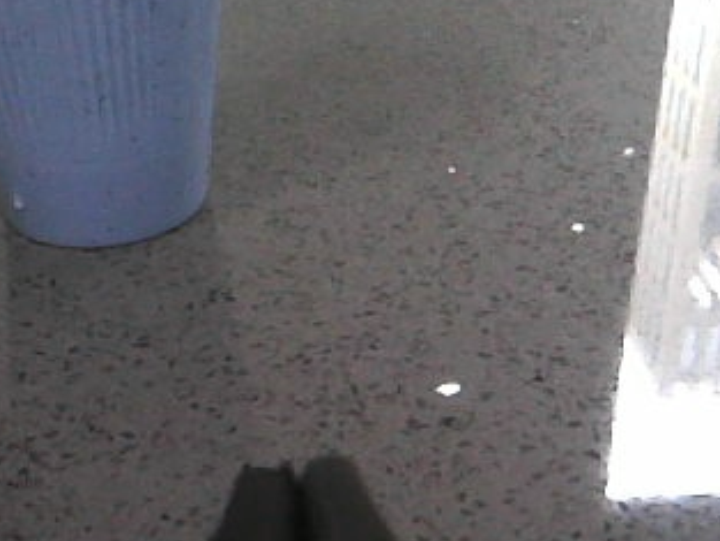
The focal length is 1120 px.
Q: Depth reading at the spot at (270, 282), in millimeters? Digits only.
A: 273
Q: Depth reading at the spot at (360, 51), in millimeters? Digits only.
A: 412
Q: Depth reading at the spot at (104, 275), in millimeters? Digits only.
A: 275
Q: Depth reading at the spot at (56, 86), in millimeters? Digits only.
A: 253
